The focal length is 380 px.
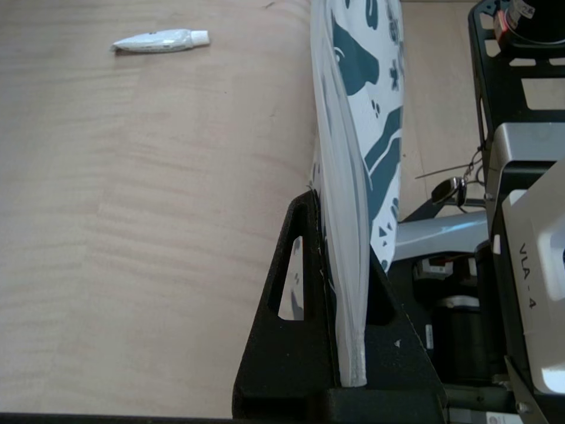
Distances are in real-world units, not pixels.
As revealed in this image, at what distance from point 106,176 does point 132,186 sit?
0.020 m

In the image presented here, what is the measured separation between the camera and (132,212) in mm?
234

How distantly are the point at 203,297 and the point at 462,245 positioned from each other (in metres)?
0.685

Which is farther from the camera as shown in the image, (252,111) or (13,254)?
(252,111)

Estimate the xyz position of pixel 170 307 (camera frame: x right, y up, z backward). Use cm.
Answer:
(-6.0, -5.2, -20.7)

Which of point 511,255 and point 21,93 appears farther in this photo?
point 511,255

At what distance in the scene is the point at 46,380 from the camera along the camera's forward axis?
0.629ft

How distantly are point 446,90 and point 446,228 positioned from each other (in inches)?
27.37

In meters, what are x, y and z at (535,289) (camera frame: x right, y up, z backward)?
(0.227, -0.070, -0.339)

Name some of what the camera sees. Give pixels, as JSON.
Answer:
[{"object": "bag", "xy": [372, 89]}]

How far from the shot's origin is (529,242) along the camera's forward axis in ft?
1.152

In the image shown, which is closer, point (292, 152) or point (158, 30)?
point (292, 152)

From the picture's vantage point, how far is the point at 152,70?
11.27 inches

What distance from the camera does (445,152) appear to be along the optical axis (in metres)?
1.152

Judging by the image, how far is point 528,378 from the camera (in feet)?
1.108

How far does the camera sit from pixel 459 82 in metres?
1.278

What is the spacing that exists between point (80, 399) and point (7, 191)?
0.465 feet

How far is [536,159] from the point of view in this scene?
40.7 centimetres
